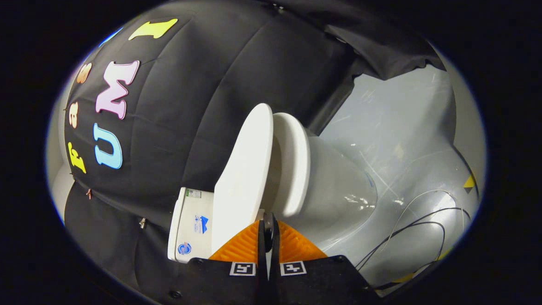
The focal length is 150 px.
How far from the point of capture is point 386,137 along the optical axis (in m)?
0.470

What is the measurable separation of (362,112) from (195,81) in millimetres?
788

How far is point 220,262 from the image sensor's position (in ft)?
0.195

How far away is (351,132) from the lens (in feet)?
2.084

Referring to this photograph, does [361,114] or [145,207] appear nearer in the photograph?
[361,114]

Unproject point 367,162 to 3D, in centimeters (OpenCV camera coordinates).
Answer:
(37.6, 4.0, 50.8)

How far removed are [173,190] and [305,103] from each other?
985 mm

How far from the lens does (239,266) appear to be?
58mm

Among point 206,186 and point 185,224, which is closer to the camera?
point 185,224

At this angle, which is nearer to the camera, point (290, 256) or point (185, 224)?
point (290, 256)

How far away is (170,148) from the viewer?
670 mm

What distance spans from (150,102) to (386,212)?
109.1cm

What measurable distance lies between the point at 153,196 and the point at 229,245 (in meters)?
1.095

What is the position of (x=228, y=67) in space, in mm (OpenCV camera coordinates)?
(-182, -426, 542)

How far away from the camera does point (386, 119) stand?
0.496 m

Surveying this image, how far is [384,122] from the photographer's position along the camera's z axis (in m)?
0.500

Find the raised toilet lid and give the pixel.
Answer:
(244,174)

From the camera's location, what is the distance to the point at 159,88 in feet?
1.630
